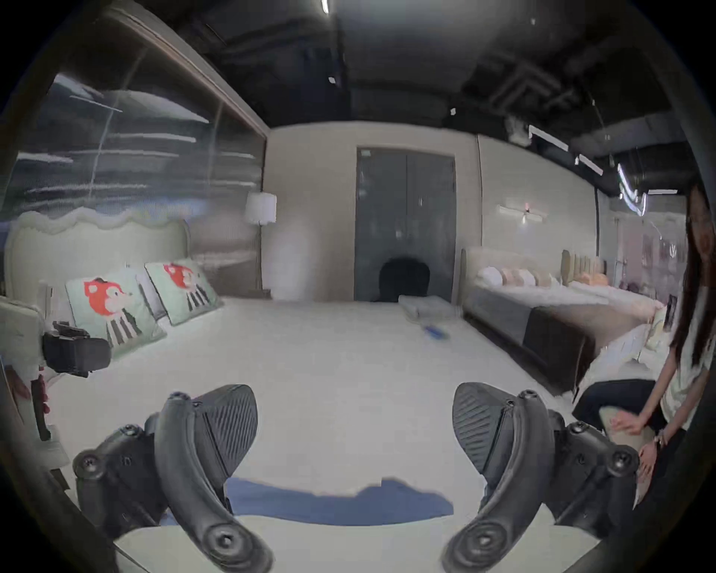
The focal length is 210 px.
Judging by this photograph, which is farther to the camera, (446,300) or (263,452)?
(446,300)

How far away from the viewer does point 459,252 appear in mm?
2833

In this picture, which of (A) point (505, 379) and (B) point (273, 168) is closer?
(A) point (505, 379)

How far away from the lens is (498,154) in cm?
248.1

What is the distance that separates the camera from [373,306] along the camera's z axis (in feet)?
4.25

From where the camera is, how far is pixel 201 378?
0.46 metres

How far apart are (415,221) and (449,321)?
6.876ft

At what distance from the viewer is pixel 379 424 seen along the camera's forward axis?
1.277 feet

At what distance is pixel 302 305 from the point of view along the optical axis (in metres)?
1.26

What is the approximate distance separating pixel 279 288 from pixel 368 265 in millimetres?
1325

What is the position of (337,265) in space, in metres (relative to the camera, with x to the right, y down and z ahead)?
(-0.280, -0.306, 2.892)

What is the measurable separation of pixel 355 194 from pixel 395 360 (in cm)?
255.3

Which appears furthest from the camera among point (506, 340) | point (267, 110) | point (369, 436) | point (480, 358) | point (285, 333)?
point (267, 110)

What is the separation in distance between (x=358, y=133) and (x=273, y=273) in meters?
2.39

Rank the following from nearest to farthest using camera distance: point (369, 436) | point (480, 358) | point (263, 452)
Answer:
1. point (263, 452)
2. point (369, 436)
3. point (480, 358)

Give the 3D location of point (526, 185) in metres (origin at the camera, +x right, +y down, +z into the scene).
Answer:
(2.826, -1.721, 2.544)

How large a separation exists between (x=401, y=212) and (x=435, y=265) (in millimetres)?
878

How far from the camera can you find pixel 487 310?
2.12m

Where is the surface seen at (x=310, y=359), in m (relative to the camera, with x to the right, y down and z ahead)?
(-0.155, 0.232, 0.651)

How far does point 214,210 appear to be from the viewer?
5.713 ft

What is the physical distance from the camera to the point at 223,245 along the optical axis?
1.97 m

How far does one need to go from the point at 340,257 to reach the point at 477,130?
121.88 inches

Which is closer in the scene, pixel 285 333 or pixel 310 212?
pixel 285 333
